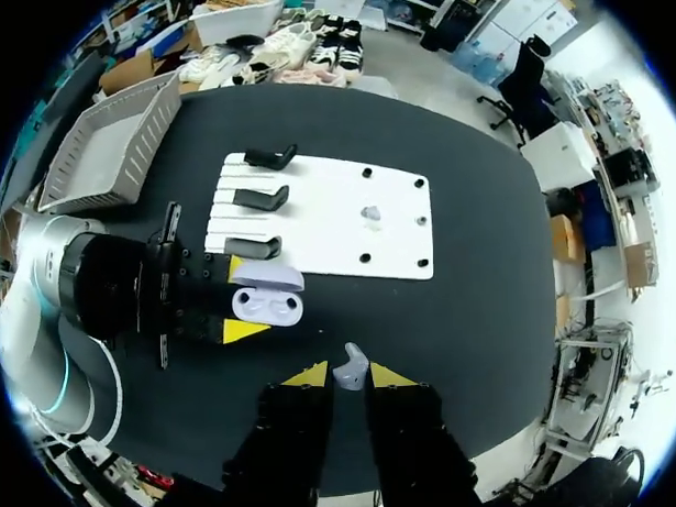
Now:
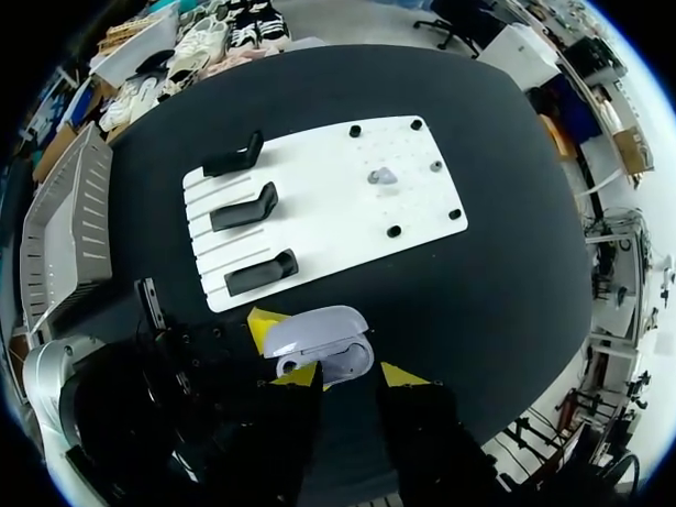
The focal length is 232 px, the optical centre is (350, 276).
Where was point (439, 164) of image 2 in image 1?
[424, 220]
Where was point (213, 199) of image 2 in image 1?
[242, 181]
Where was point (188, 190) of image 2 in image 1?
[226, 166]
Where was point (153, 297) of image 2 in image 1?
[176, 218]
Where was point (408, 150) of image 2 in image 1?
[403, 200]
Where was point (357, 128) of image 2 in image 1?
[369, 170]
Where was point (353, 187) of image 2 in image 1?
[347, 213]
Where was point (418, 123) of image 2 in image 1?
[421, 182]
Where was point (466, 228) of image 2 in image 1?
[430, 278]
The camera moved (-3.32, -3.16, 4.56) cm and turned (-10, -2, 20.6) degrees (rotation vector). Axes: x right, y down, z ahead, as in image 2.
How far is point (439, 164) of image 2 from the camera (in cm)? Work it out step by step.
Match in image 1: (424, 220)
Lens distortion: too large to triangulate
Depth by eye: about 23.0 cm
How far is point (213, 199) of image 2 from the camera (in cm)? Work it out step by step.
Match in image 1: (242, 181)
Lens distortion: too large to triangulate
Depth by eye: about 20.1 cm
